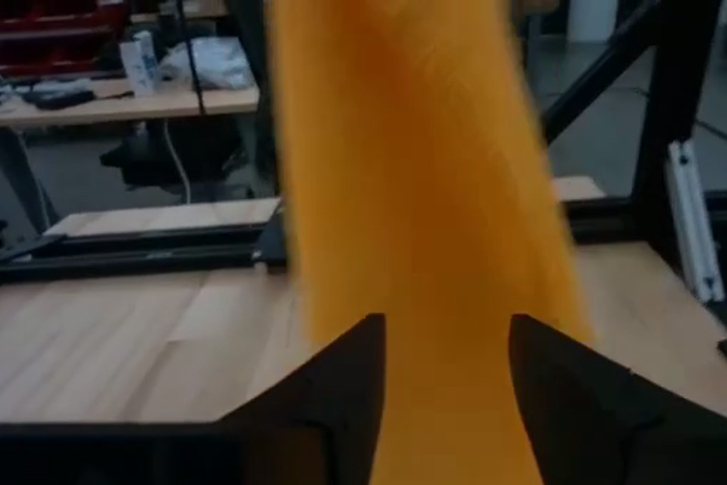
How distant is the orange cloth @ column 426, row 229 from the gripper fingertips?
I'd put it at 1.7 inches.
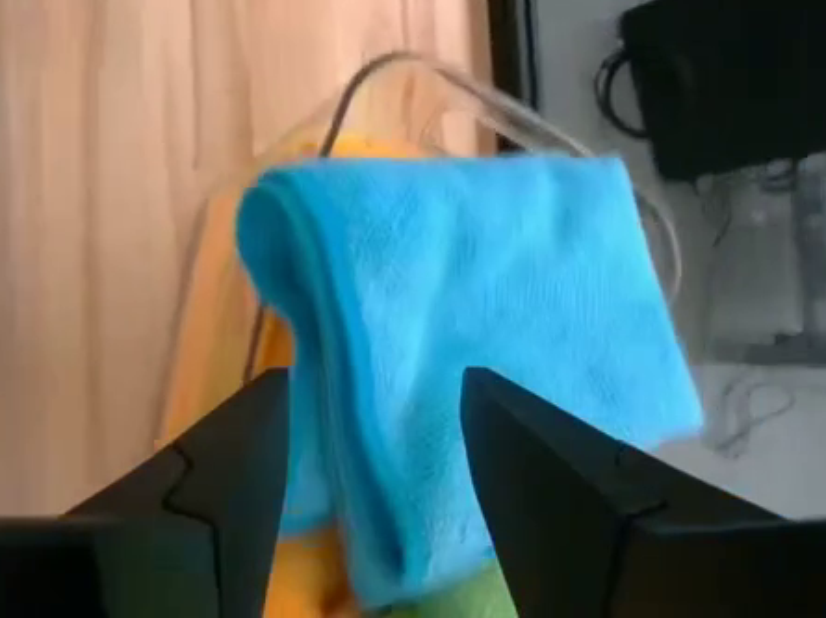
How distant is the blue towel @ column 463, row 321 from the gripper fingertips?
I'd put it at 1.7 inches.
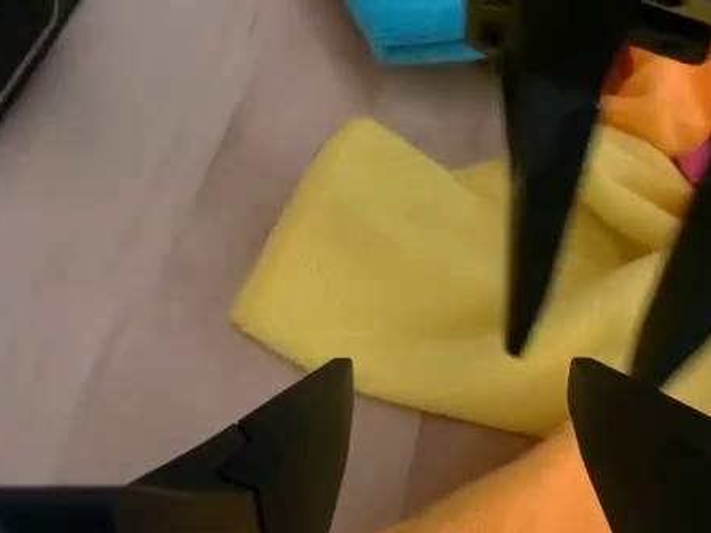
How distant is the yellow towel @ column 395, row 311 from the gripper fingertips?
I'd put it at 2.5 inches.
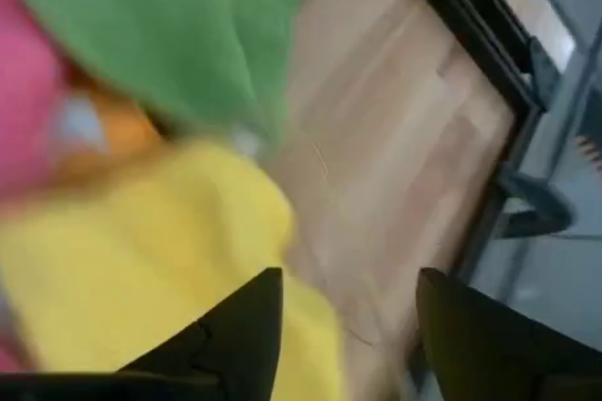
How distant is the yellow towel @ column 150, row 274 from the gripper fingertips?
I'd put it at 4.3 inches.
